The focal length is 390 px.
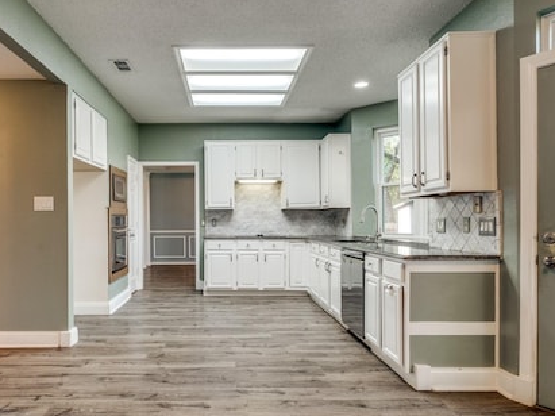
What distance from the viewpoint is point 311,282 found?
18.2ft

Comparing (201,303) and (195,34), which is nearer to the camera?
(195,34)

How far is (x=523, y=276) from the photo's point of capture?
104 inches

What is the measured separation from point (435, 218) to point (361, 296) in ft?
3.08

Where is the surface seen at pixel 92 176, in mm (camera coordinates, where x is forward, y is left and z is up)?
(4522, 2291, 390)

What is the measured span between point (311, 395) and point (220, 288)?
3.19m

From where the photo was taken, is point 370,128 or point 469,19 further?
point 370,128

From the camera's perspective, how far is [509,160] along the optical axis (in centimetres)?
270

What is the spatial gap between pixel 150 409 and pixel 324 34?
305 cm

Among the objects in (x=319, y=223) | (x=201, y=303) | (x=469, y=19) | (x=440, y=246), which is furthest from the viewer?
(x=319, y=223)

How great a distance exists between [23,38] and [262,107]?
323 cm

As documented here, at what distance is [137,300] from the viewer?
17.2 ft

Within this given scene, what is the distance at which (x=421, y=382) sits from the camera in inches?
109

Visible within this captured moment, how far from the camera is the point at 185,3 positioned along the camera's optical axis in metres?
2.62

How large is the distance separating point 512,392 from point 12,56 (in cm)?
415

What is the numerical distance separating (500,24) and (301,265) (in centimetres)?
380

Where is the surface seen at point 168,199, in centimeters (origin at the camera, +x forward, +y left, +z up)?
(902, 264, 21)

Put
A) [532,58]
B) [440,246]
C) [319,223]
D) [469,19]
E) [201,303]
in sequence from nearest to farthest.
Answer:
[532,58], [469,19], [440,246], [201,303], [319,223]

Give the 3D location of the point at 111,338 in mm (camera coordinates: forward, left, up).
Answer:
(3583, 1602, -1252)

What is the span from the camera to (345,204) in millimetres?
5742

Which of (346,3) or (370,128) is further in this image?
(370,128)

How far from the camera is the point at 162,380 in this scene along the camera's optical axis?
2712 mm

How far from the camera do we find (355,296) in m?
3.72
